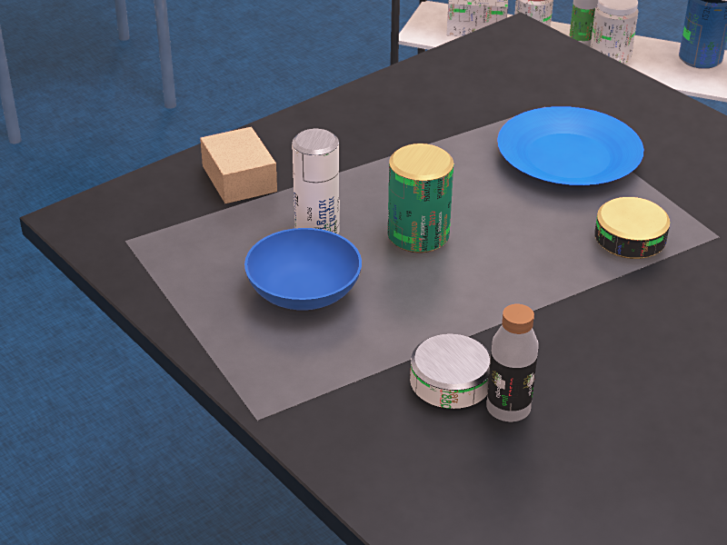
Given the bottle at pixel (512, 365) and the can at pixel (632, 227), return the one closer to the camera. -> The bottle
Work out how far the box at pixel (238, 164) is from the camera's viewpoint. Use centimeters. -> 159 centimeters
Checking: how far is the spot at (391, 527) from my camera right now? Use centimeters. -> 120 centimeters
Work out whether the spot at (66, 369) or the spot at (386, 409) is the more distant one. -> The spot at (66, 369)
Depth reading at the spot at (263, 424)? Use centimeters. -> 130 centimeters
